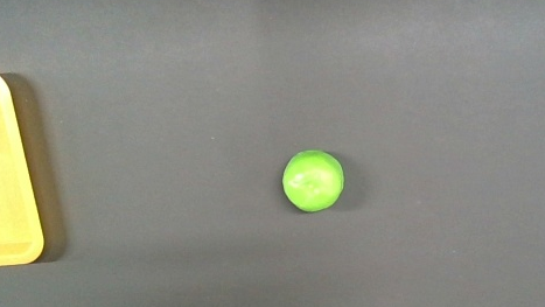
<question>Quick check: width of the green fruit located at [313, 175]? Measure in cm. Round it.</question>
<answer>roughly 8 centimeters</answer>
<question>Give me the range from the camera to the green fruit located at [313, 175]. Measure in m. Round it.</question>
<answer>It's about 0.55 meters away.</answer>
